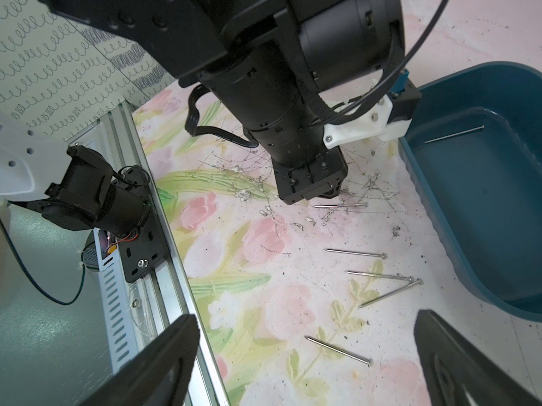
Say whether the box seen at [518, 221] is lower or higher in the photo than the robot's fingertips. higher
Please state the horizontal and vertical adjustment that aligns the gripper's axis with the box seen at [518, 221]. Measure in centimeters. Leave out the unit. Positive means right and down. (24.2, 6.3)
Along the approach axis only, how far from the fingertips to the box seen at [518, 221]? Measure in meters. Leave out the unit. 0.166
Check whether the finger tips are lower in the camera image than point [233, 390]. no
